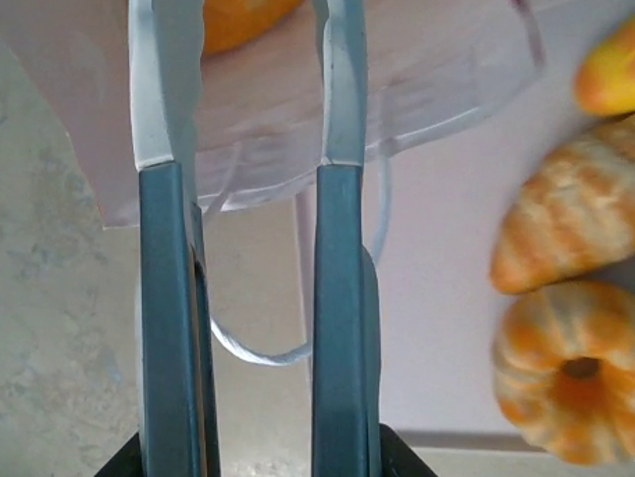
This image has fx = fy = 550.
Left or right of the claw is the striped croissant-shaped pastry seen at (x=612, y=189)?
From the hand's current position, the striped croissant-shaped pastry seen at (x=612, y=189) is to the right.
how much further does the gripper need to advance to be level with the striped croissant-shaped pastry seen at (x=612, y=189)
Measured along the approach axis, the fingertips are short of the striped croissant-shaped pastry seen at (x=612, y=189) by 18.6 cm.
